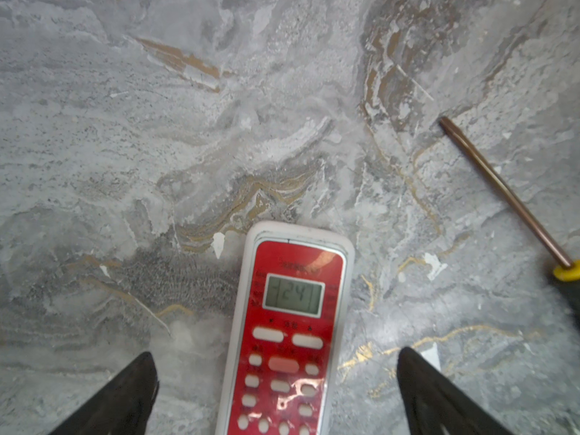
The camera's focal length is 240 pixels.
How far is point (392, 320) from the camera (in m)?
0.133
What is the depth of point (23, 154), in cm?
13.1
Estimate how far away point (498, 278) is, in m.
0.134
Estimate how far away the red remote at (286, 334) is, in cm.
11.7
